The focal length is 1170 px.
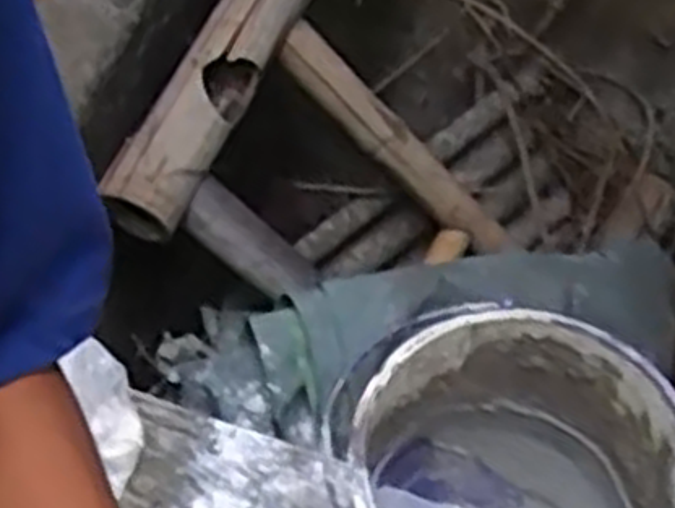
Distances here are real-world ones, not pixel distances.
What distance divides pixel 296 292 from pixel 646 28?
1.978ft

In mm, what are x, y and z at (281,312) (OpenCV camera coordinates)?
(-53, 56, 1107)

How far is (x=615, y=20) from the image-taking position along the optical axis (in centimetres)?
144.6

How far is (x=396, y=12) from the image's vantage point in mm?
1536

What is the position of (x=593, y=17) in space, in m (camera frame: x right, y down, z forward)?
(0.312, -0.290, 1.454)

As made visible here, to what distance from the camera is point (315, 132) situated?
1.915 m

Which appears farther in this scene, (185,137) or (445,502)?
(185,137)

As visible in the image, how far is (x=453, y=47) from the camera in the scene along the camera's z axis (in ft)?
5.019

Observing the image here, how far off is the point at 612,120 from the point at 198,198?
28.79 inches

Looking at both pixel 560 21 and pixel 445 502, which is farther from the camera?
pixel 560 21

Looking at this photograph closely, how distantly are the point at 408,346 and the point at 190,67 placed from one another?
1.873 feet

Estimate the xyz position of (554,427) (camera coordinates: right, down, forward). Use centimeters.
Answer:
(14.3, 11.5, 78.3)

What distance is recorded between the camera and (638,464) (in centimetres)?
70.1

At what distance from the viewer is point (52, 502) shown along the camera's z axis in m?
0.399

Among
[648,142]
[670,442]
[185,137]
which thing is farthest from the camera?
[648,142]

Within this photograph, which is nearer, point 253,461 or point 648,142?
point 253,461

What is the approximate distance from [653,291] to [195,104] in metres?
0.534

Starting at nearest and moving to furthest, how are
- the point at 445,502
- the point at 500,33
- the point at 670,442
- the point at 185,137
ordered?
1. the point at 670,442
2. the point at 445,502
3. the point at 185,137
4. the point at 500,33

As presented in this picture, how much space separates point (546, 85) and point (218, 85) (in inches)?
20.55

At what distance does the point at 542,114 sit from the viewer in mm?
1556

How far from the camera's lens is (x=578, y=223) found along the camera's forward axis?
5.468 ft

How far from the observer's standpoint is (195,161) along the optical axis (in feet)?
3.668

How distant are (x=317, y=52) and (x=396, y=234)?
312 millimetres
